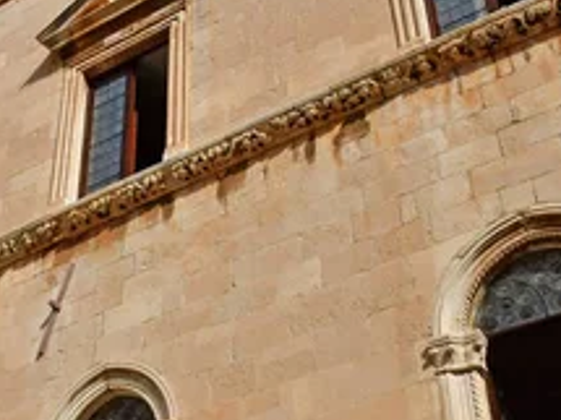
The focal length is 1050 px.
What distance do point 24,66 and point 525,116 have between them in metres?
5.85

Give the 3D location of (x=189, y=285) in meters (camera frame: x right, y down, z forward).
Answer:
(-0.70, 0.57, 7.92)

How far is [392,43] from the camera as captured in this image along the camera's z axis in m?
8.39

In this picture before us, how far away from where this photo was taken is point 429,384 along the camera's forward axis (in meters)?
6.41

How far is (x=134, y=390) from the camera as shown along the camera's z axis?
7628 millimetres

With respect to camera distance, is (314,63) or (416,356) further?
(314,63)

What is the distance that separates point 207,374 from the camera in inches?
289

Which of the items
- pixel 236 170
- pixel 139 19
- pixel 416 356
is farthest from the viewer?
pixel 139 19

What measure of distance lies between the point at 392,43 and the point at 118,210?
258 centimetres

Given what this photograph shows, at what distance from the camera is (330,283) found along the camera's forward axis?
723cm

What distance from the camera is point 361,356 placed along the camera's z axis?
6761 millimetres

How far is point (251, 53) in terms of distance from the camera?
9.19 m

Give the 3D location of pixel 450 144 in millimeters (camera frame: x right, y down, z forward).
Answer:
(1135, -435, 7392)

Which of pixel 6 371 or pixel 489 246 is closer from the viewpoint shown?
pixel 489 246

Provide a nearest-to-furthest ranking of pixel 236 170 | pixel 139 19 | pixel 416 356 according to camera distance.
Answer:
pixel 416 356, pixel 236 170, pixel 139 19

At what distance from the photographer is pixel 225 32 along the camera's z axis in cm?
953

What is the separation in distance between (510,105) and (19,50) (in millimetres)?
5963

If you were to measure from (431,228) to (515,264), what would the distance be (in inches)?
23.7

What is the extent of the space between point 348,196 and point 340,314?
0.96 metres

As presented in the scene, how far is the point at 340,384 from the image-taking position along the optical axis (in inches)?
265

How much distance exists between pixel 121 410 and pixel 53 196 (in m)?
2.59

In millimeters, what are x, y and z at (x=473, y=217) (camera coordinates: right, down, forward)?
(1217, 58, 6935)
